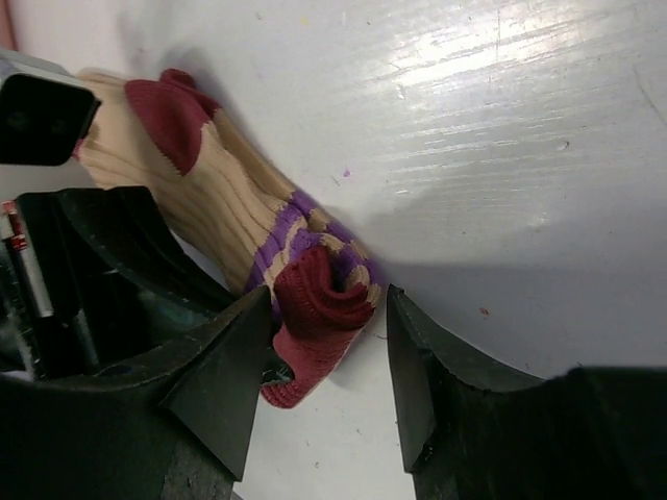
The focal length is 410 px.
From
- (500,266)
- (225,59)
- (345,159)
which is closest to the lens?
(500,266)

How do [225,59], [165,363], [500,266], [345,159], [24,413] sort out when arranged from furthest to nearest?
[225,59]
[345,159]
[500,266]
[165,363]
[24,413]

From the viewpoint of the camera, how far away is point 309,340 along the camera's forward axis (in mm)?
158

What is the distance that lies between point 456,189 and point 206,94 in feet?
0.421

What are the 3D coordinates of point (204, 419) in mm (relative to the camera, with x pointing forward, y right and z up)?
(81, -27, -34)

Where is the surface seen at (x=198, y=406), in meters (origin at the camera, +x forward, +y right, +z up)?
(0.078, -0.027, -0.030)

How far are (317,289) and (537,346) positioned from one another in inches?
2.94

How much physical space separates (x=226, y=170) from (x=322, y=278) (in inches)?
2.65

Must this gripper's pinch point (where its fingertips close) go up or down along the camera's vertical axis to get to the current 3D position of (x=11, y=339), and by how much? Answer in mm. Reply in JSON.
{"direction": "down", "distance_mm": 22}

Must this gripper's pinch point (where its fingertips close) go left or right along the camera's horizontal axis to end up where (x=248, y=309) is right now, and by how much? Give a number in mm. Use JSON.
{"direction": "left", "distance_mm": 22}

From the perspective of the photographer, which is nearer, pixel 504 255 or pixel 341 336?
pixel 504 255

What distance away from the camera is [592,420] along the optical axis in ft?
0.103

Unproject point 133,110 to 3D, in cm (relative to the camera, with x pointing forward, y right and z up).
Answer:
(20.0, -10.3, 6.8)

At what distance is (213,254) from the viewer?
0.214m

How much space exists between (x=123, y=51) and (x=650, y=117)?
249 mm

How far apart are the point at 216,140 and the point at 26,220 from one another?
82mm

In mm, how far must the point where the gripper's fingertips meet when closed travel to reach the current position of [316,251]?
18

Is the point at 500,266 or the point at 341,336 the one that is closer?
the point at 500,266

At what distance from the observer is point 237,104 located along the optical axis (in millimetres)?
177

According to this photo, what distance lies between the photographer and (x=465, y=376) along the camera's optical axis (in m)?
0.072

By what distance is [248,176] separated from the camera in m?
0.175

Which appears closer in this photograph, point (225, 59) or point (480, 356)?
point (480, 356)

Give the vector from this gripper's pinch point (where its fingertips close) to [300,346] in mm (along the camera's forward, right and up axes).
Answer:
(12, -11, -20)

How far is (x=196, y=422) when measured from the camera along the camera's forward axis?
0.077 m

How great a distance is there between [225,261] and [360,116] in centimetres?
10.7

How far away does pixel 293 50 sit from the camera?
0.146 m

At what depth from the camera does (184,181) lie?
0.201m
